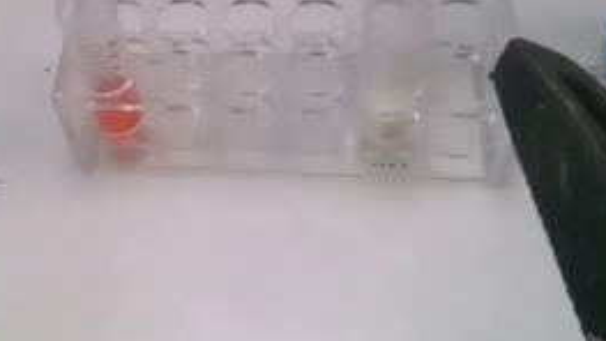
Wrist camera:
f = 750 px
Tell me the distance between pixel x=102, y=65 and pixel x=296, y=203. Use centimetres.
approximately 13.0 centimetres
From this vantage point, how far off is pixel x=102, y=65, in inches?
approximately 15.2 inches
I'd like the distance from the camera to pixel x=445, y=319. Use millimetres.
approximately 398 millimetres
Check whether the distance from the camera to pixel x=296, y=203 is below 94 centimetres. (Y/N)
Y
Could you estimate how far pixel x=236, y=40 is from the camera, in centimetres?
approximately 40.2 centimetres
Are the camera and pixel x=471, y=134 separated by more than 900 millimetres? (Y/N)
N
